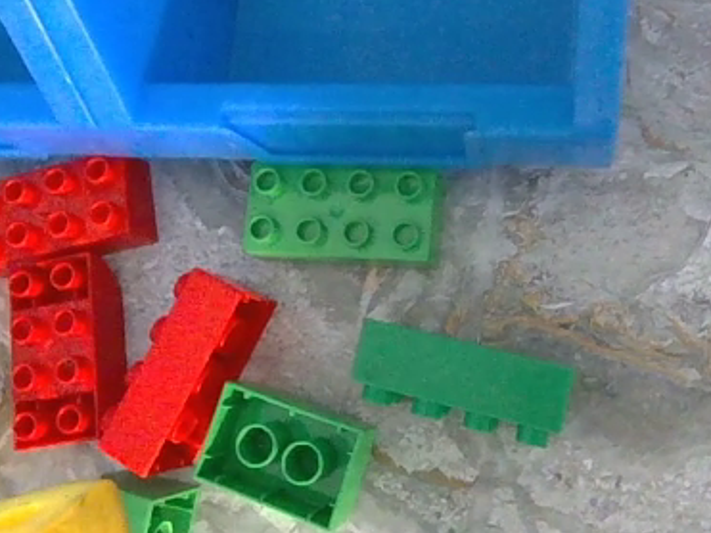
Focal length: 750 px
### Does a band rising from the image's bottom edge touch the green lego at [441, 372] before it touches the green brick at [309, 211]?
yes

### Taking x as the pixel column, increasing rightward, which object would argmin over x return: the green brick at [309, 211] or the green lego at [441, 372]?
the green brick

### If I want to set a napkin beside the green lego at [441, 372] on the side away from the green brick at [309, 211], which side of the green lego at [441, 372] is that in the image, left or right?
right

